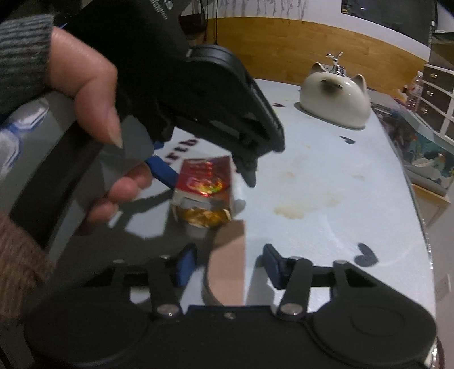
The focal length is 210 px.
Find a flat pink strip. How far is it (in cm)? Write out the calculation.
Position in the image: (227, 269)
Edge pixels: (207, 262), (245, 262)
Size in pixels = 245 − 207 = 38 px
Actual size ≈ 2.5 cm
Depth = focal length × actual size ÷ size in pixels = 210 × 2.5 ÷ 38 = 13.8 cm
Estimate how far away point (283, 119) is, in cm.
39.5
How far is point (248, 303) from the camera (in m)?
0.14
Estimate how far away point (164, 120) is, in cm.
12.1
